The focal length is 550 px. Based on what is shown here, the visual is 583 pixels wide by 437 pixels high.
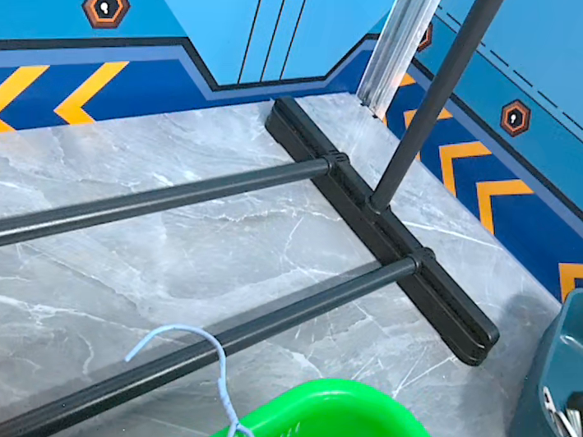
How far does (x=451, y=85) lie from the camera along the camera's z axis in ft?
1.759

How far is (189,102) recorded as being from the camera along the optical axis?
72.5 cm

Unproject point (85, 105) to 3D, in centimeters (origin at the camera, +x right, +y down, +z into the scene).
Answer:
(-21.7, -10.8, 63.4)

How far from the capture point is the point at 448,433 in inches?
19.11

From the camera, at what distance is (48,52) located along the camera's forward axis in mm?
573

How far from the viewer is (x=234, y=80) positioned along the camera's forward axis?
751mm

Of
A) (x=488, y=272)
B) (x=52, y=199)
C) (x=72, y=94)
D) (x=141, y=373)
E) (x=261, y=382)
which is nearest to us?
(x=141, y=373)

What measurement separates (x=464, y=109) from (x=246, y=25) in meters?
0.344

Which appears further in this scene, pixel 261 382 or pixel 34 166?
pixel 34 166

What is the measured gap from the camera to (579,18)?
0.693 m

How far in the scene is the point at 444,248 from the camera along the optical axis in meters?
0.687

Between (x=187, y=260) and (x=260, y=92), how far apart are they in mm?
337

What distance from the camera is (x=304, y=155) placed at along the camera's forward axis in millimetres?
692

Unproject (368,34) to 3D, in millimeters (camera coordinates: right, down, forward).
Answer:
(121, -255, 867)

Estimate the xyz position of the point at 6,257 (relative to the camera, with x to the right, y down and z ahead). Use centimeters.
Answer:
(-22.8, 3.3, 46.9)

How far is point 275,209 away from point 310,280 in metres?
0.097

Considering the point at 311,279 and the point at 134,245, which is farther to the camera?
the point at 311,279

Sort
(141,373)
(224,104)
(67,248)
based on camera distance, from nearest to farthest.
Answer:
(141,373) < (67,248) < (224,104)

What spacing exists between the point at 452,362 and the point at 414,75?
49.1 centimetres

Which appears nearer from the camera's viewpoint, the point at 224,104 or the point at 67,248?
the point at 67,248

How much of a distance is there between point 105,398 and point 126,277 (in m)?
0.136

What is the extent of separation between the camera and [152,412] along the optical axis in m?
0.411

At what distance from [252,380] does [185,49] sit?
381mm
